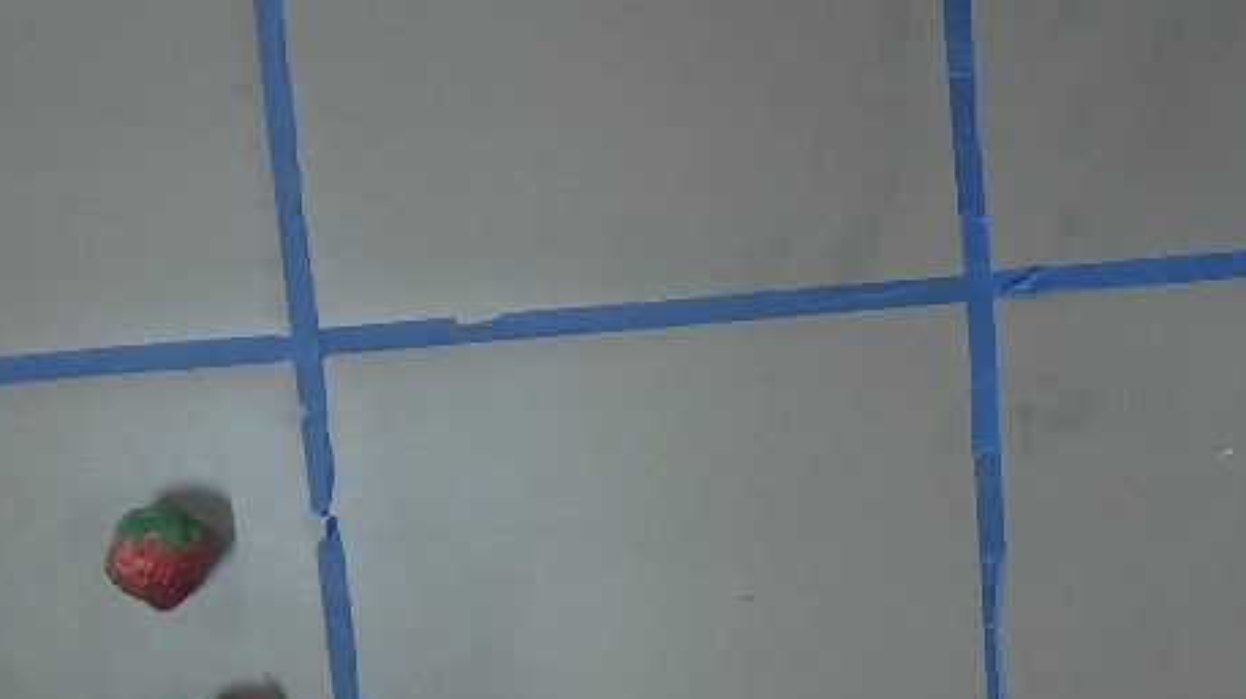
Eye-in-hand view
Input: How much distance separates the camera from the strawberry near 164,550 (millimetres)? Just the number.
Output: 432
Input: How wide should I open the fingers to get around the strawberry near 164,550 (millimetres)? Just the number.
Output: 33
